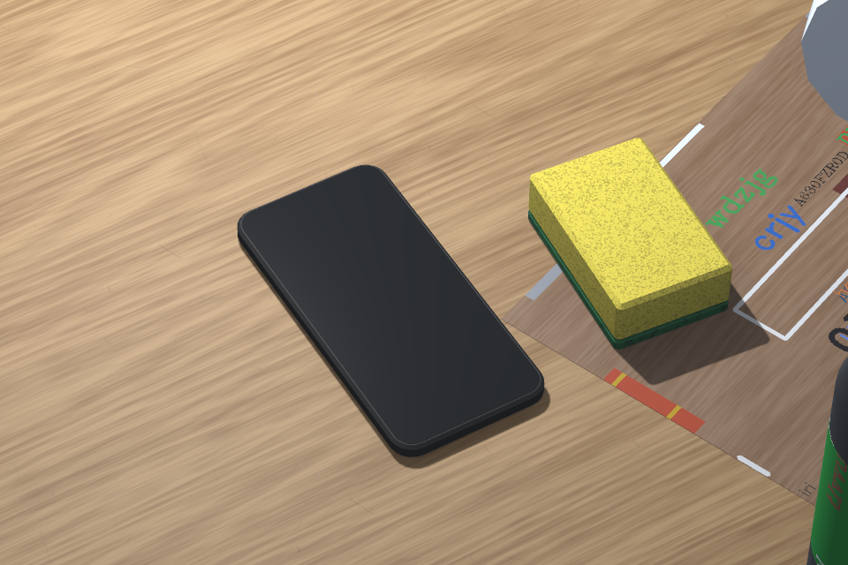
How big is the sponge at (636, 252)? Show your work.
True size ~ 9.2 cm
Edges: (574, 158), (684, 325)
Size in the image = sqrt((684 - 574)**2 + (325 - 158)**2) = 200 px
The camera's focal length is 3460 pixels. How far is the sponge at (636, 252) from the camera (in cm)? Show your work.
Distance from the camera = focal length * true size / size in the image = 3460 * 9.2 / 200 = 159.2 cm
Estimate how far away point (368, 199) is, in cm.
156.9
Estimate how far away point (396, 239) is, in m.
1.55
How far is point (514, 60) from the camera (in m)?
1.64
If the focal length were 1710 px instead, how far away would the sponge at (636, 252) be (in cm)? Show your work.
Distance from the camera = focal length * true size / size in the image = 1710 * 9.2 / 200 = 78.7 cm
